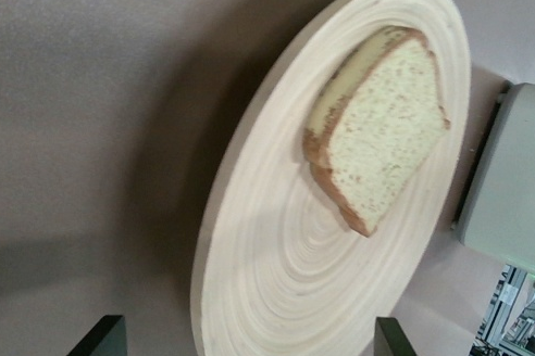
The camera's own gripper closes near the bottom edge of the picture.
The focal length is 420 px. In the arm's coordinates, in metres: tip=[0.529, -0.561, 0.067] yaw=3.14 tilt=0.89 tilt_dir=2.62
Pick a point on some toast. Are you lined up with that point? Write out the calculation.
Toast: at (382, 125)
Going straight down, the gripper lands at: (198, 302)
Gap right in the image ≈ 0.150 m
Gap up in the image ≈ 0.039 m
Image right, in the arm's axes = (cos(yaw), sin(yaw)) = (cos(3.14), sin(3.14)) = (-1.000, 0.002)
Image up, in the arm's axes = (-sin(yaw), cos(yaw)) = (-0.002, -1.000)
Move = gap right * image right + gap up * image up = 0.150 * (-1.000, 0.002) + 0.039 * (-0.002, -1.000) = (-0.150, -0.039) m
Target = tip + move = (0.529, -0.561) + (-0.150, -0.039) = (0.379, -0.600) m
Distance to move = sqrt((-0.150)^2 + (-0.039)^2) = 0.155 m
Lined up (within 0.02 m)? 0.155 >= 0.02, so no
